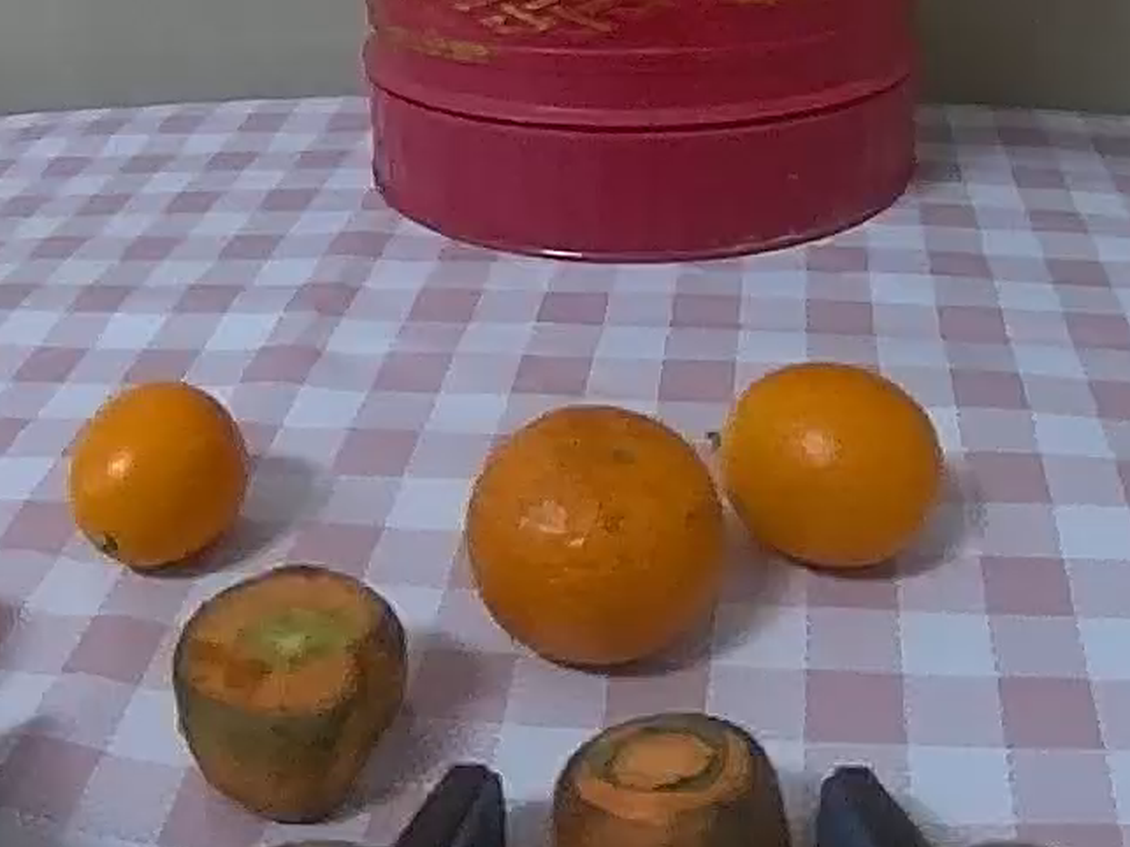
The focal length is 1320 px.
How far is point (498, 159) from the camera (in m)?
0.306
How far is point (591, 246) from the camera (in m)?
0.310
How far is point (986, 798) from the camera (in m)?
0.177
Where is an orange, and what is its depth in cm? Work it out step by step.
Position in the image: (591, 510)
Edge pixels: (594, 406), (594, 666)
Apparent size = 666 − 406 = 260 px
True size ≈ 3.8 cm
Distance = focal length × true size / apparent size = 1320 × 3.8 / 260 = 19.3 cm
